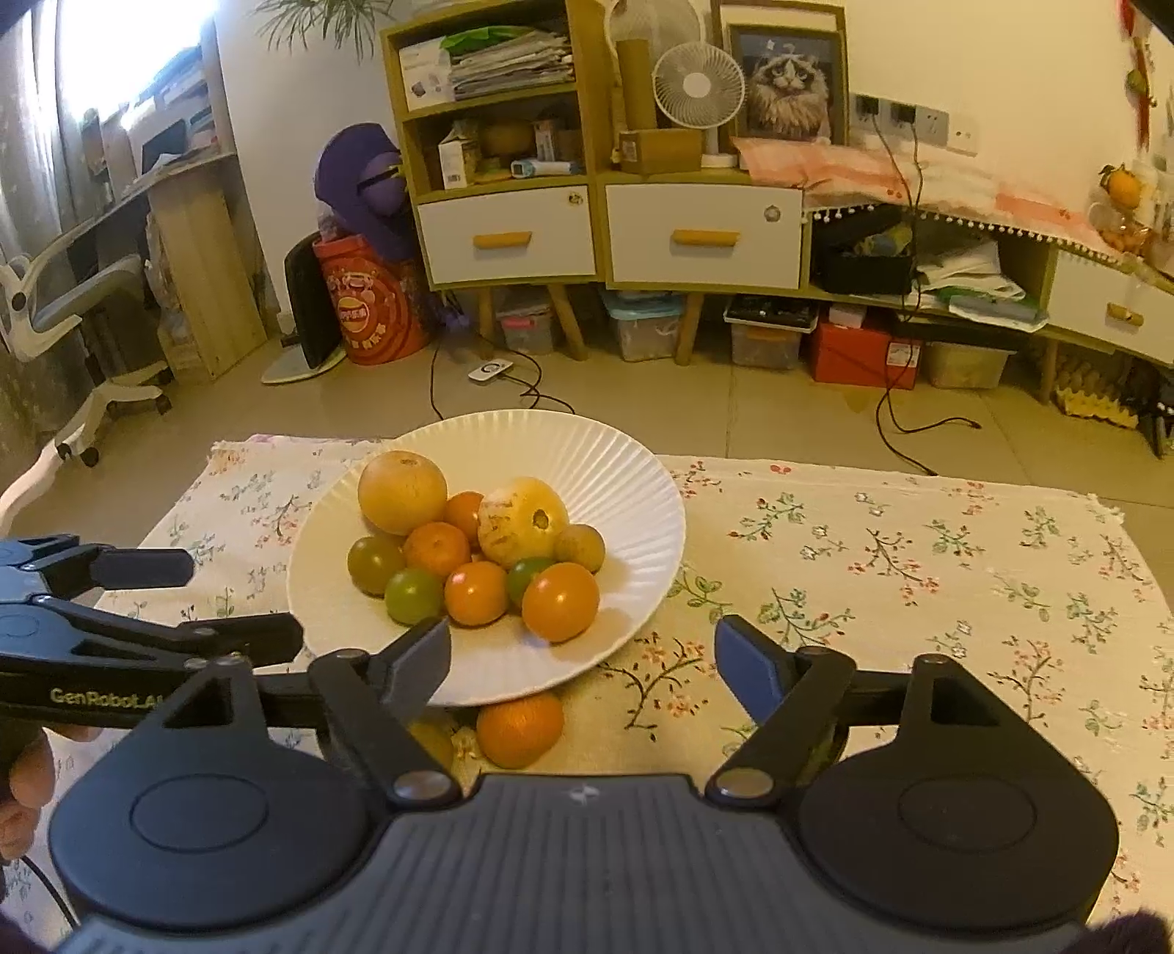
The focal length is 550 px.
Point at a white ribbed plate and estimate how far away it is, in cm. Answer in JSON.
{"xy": [605, 475], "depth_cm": 31.5}
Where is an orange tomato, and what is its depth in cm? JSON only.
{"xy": [475, 591], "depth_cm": 25.5}
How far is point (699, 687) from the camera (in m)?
0.233
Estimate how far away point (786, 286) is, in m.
0.931
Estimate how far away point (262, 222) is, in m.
1.359
